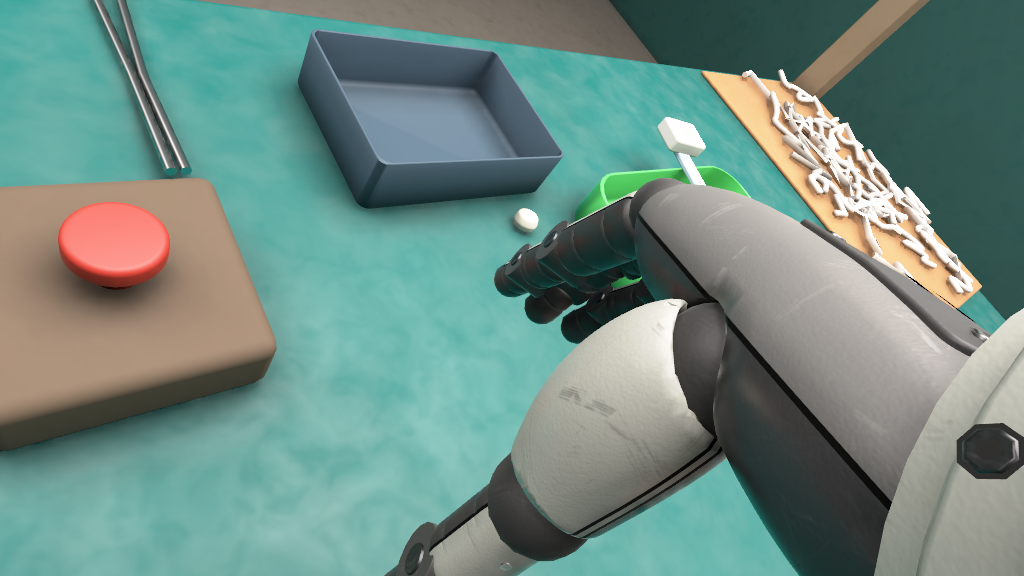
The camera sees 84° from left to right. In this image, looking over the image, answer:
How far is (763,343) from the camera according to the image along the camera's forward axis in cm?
6.6

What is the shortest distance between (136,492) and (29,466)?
0.167 ft

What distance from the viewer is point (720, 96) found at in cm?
109.8

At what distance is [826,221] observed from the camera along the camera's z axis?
1003 millimetres

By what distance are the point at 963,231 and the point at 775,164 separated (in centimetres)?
177.9

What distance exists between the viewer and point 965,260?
2.27 metres

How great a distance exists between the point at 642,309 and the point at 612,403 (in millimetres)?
15

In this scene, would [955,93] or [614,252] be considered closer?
[614,252]

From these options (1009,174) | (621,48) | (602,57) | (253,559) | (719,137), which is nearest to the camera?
(253,559)

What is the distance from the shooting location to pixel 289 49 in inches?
22.31

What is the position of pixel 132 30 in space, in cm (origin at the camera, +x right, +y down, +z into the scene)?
(-31.4, -21.3, 47.2)

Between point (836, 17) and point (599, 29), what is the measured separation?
108.2 centimetres

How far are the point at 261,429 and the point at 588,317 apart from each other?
265 millimetres

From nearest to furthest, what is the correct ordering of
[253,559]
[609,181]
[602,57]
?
[253,559]
[609,181]
[602,57]

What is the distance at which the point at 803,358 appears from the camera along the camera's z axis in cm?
6.1

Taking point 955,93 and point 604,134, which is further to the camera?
point 955,93

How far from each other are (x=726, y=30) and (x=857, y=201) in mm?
2050

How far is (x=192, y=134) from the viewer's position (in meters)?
0.46

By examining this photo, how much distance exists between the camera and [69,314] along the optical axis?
29.5 cm

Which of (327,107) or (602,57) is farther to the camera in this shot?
(602,57)

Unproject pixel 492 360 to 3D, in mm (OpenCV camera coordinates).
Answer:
(-16, 61, 480)

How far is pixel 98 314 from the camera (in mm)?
302

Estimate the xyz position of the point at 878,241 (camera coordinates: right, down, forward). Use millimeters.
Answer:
(692, -88, 1078)
